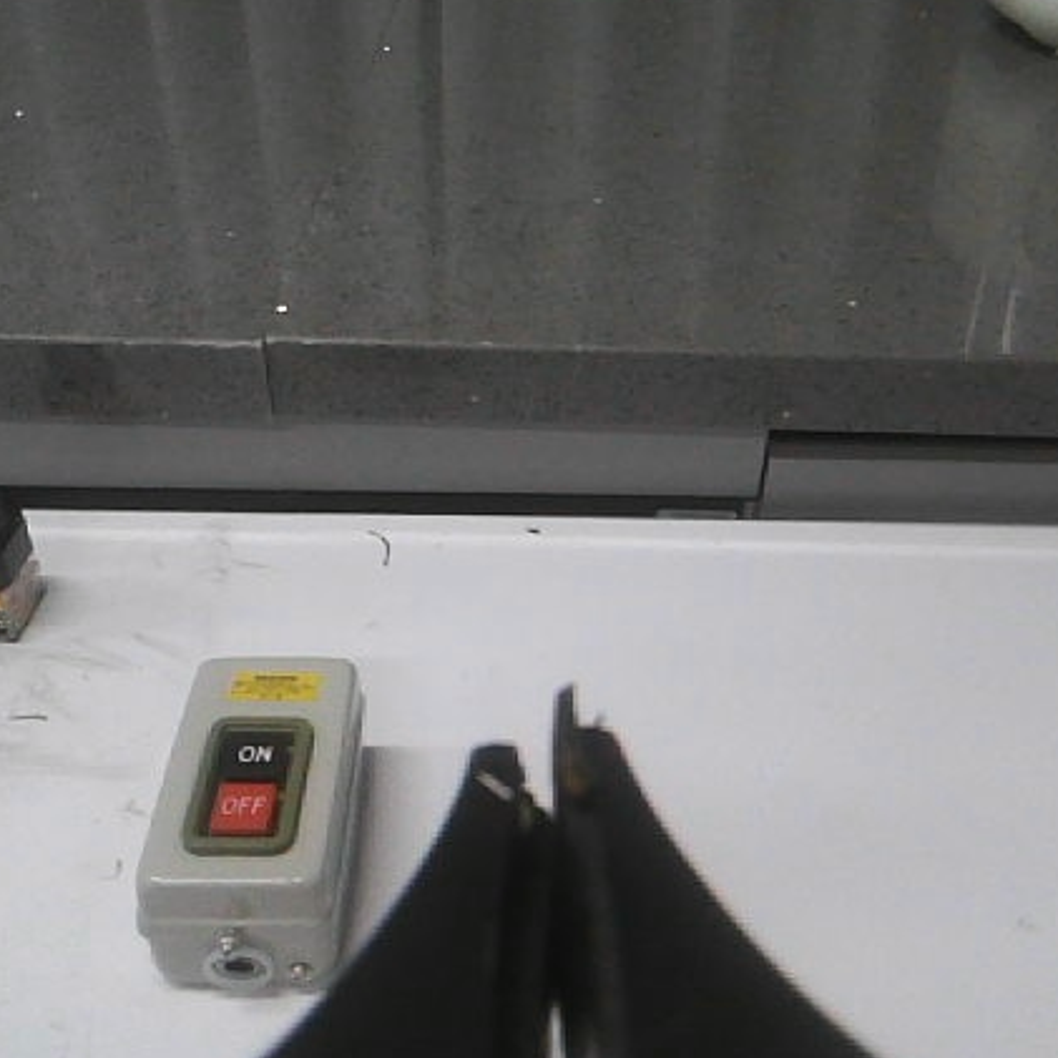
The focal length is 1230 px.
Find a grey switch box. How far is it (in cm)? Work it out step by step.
Position in the image: (245, 865)
Opposite edges: (231, 991), (265, 658)
Size in the image = sqrt((265 - 231)^2 + (991 - 658)^2) = 335 px
Real size: about 10.6 cm
Depth = focal length * real size / size in the image = 1230 * 10.6 / 335 = 38.9 cm
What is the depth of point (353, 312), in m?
0.546
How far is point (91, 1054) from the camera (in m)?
0.367
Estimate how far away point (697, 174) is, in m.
0.687
